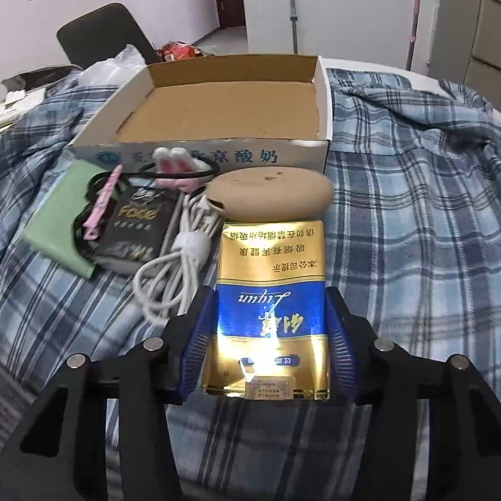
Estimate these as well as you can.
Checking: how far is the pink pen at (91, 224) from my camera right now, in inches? Depth: 6.4 in.
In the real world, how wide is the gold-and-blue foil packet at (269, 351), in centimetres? Close to 4.6 cm.
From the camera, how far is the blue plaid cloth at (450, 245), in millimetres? 166 mm or so.
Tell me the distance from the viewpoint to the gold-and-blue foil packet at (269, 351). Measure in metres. 0.102 m from the camera.
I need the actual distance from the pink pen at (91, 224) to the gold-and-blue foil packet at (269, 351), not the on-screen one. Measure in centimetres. About 14.7 cm, straight-line.
